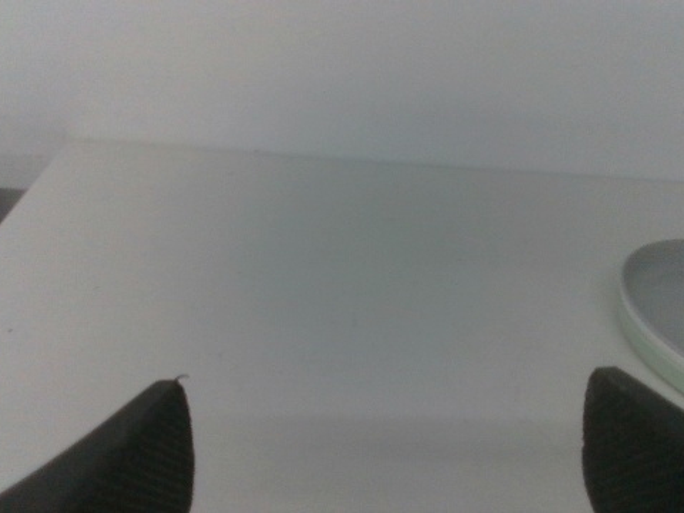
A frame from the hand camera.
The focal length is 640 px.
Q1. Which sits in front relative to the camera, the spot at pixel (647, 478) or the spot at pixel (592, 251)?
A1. spot at pixel (647, 478)

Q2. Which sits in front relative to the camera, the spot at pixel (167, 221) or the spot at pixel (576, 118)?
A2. spot at pixel (167, 221)

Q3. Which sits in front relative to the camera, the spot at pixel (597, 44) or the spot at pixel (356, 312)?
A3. spot at pixel (356, 312)

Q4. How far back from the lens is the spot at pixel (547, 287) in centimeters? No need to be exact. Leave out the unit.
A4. 47

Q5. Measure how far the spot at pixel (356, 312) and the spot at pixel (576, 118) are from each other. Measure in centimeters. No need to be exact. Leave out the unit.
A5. 35

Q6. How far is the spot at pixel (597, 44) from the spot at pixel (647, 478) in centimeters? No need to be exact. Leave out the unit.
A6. 58

